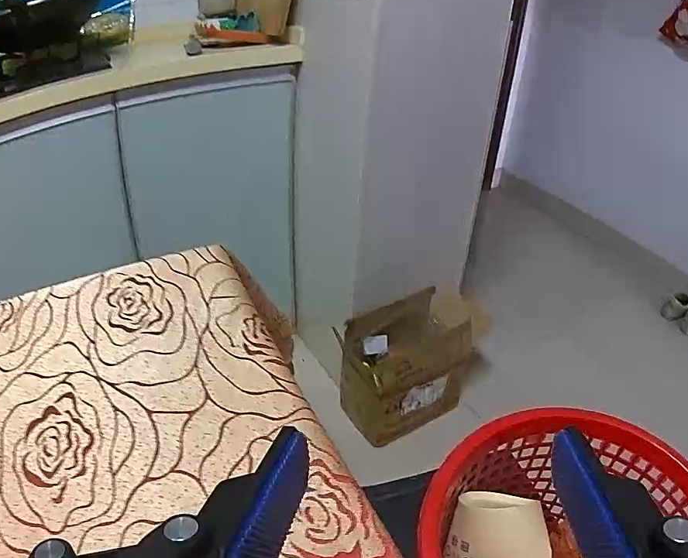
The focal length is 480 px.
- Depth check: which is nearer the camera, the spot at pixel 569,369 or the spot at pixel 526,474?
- The spot at pixel 526,474
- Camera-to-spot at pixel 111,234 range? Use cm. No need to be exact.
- Approximately 91cm
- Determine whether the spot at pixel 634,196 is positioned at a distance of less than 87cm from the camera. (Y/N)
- N
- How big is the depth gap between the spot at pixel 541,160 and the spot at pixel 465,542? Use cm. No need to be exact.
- Approximately 186cm
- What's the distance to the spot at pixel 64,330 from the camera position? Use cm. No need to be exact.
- Approximately 33cm
